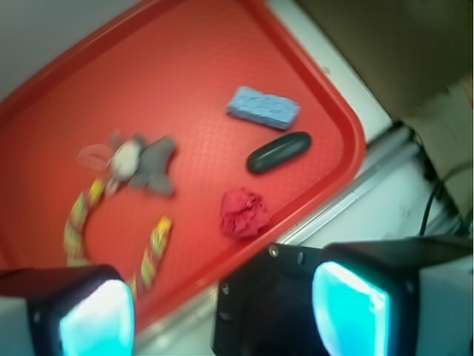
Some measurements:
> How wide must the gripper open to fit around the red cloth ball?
0.04 metres
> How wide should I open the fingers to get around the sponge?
0.03 metres
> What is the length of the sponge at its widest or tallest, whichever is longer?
0.07 metres
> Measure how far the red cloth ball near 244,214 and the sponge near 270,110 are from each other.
0.11 metres
